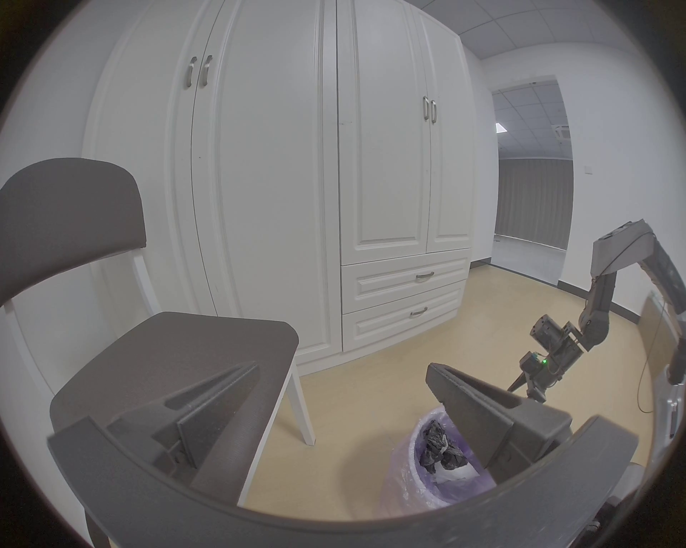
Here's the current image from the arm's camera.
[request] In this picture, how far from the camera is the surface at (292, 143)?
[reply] 428 mm, roughly.
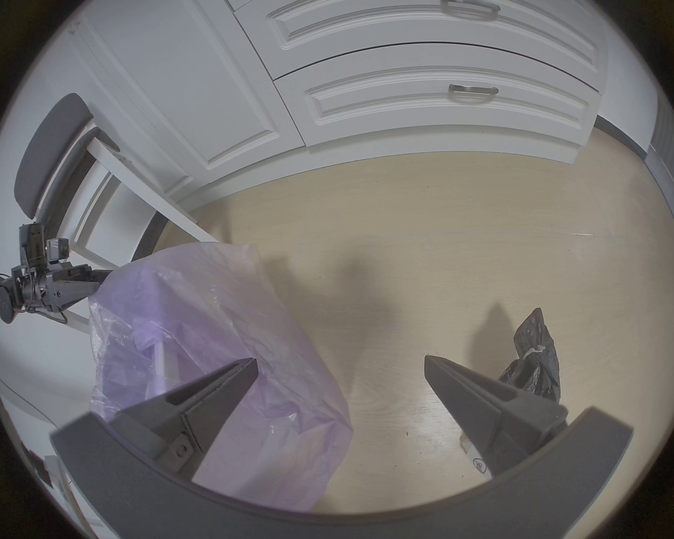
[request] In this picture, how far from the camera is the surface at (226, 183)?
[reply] 555 mm, roughly.
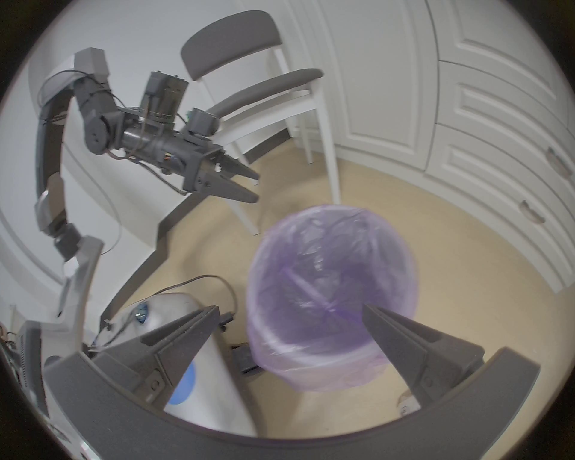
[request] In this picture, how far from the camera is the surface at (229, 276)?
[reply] 536 mm, roughly.
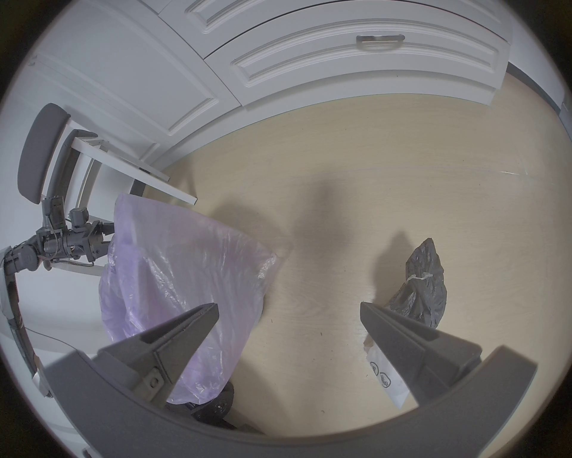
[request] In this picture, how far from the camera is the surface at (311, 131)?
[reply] 363 mm, roughly.
